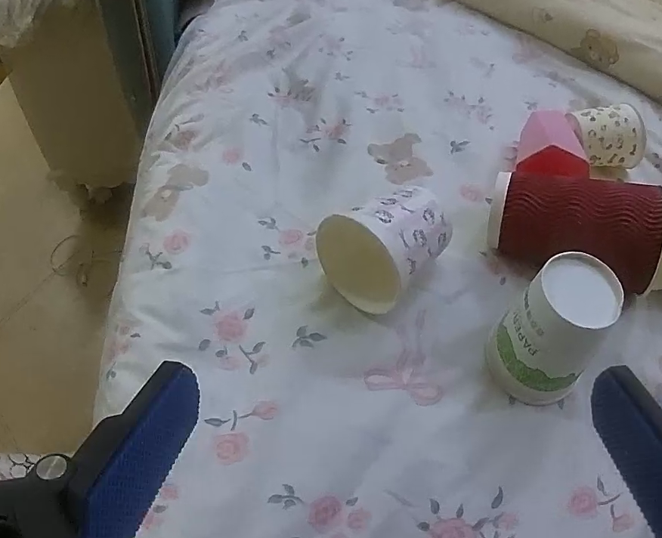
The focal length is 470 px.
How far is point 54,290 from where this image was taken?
900mm

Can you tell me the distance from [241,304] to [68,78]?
674 mm

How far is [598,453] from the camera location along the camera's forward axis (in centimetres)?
23.6

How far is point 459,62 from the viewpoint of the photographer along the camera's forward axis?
0.508 m

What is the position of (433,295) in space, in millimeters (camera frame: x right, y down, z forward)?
(69, 18, 311)

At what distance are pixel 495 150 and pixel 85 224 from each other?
3.131 ft

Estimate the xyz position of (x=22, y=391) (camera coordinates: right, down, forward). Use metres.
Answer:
(-0.628, 0.254, 0.765)

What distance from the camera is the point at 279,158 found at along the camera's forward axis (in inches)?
15.65

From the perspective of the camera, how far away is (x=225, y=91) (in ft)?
1.468

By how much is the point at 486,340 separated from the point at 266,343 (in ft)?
0.466

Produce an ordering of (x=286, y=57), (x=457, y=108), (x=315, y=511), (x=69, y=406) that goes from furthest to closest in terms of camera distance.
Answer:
(x=69, y=406) > (x=286, y=57) > (x=457, y=108) > (x=315, y=511)

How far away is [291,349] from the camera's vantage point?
0.938 feet

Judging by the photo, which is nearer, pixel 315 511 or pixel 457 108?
pixel 315 511

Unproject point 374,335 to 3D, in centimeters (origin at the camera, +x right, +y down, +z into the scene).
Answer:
(2.7, 4.3, 29.4)

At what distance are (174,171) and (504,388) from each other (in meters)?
0.304

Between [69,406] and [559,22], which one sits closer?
[559,22]

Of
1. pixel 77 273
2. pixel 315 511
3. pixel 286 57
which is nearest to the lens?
pixel 315 511

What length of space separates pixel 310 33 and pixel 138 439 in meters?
0.554

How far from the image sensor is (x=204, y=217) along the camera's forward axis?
339 mm

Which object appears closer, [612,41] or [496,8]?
[612,41]

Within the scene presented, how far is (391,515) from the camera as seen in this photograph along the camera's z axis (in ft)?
0.726

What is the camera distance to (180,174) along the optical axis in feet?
1.213

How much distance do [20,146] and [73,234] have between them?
51.7cm
